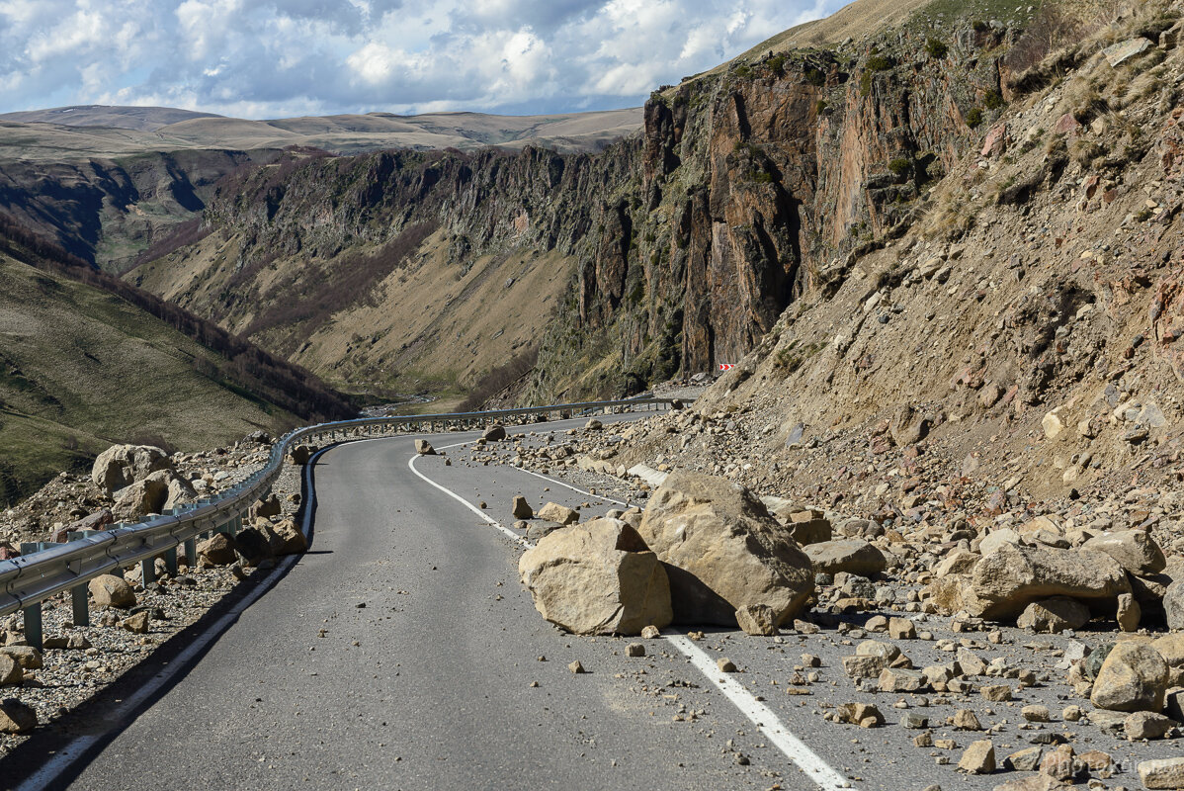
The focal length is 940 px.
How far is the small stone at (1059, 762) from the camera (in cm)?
432.0
